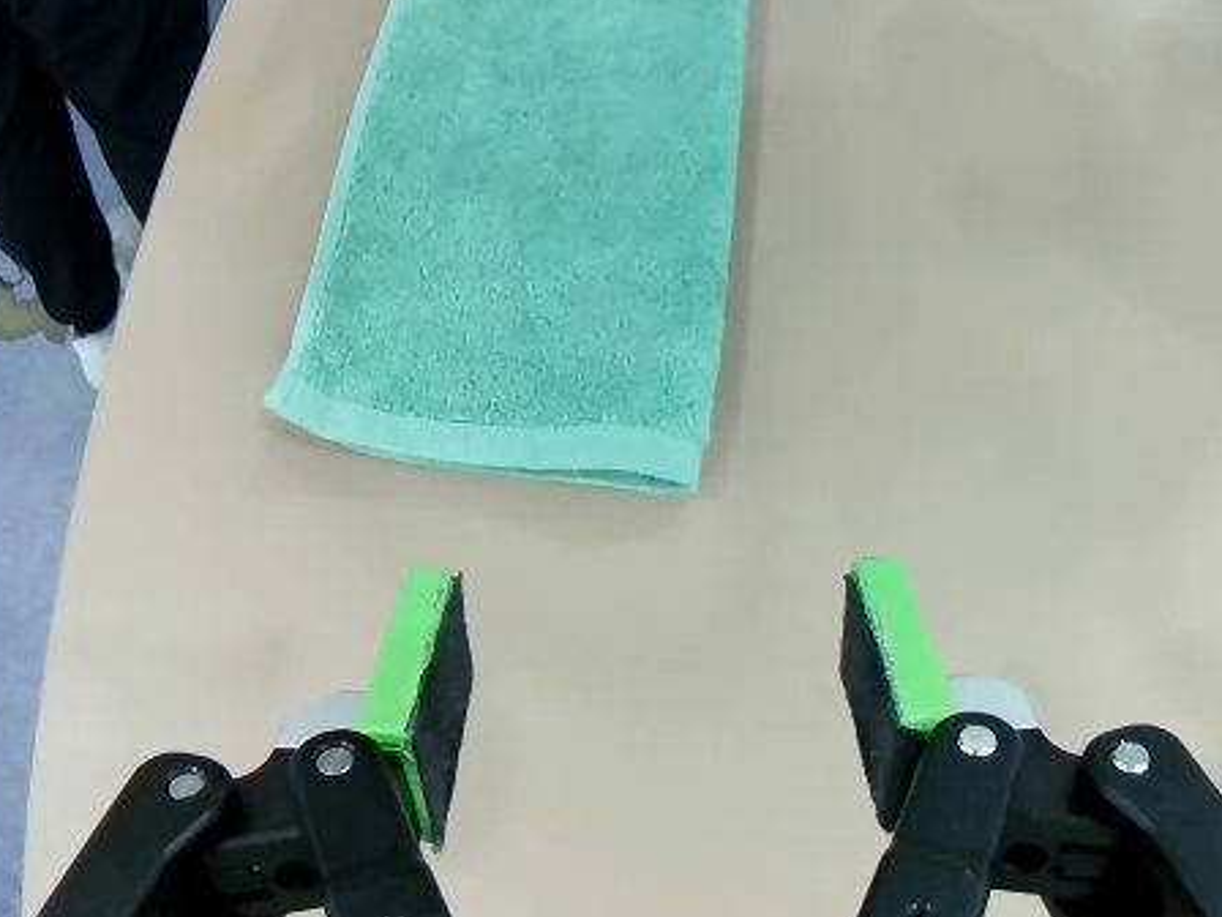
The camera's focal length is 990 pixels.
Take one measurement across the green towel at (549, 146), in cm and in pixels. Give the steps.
Actual span ≈ 18.0 cm
Edges: (352, 122), (734, 170)
Span in the image = sqrt((734 - 352)^2 + (170 - 122)^2) = 385 px
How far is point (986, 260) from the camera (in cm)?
41.7
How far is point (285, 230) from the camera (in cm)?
42.9
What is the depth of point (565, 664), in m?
0.35
